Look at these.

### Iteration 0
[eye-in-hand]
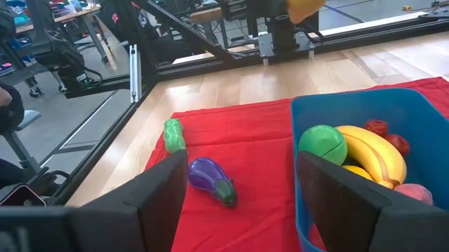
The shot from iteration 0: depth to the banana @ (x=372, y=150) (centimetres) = 22.4
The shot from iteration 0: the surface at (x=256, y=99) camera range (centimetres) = 42.3

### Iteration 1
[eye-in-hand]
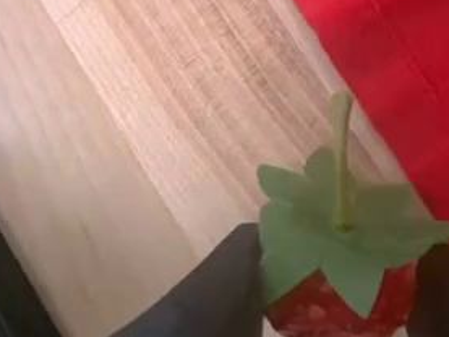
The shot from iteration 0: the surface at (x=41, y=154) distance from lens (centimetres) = 205.2
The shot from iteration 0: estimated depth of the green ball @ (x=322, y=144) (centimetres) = 22.9

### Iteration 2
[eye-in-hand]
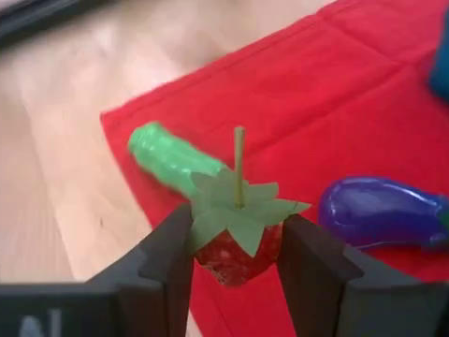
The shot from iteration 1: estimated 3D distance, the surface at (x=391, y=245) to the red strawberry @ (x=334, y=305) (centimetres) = 1.4
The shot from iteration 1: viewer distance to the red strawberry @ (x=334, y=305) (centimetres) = 9.0
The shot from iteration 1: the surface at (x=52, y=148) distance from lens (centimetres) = 14.2
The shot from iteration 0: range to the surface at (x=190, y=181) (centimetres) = 26.3
